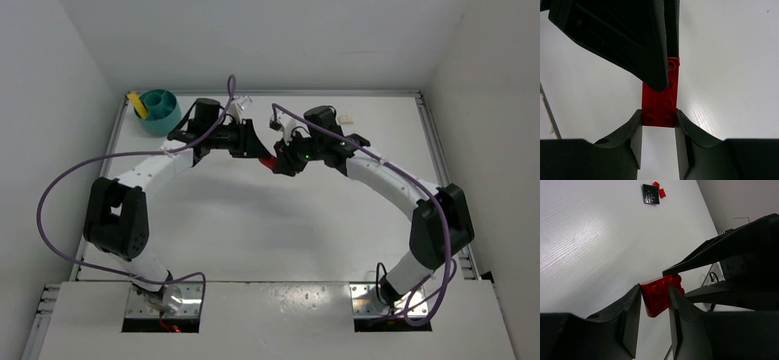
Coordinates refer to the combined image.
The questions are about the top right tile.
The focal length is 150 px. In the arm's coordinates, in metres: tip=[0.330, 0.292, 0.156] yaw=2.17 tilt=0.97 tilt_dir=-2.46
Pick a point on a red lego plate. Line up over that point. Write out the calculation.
Red lego plate: at (660, 98)
Spot straight below the gripper: (659, 113)
Error right in the image ≈ 0.004 m
Error up in the image ≈ 0.013 m
Image right, in the arm's axes = (cos(yaw), sin(yaw)) = (cos(2.17), sin(2.17)) = (-0.564, 0.826)
Image up, in the arm's axes = (-sin(yaw), cos(yaw)) = (-0.826, -0.564)
Move = error right × image right + error up × image up = 0.004 × (-0.564, 0.826) + 0.013 × (-0.826, -0.564) = (-0.013, -0.004) m
New position = tip + move = (0.330, 0.292) + (-0.013, -0.004) = (0.317, 0.288) m
Distance to move = √((-0.013)² + (-0.004)²) = 0.014 m
Already lined up (within 0.02 m)? 0.014 < 0.02, so yes
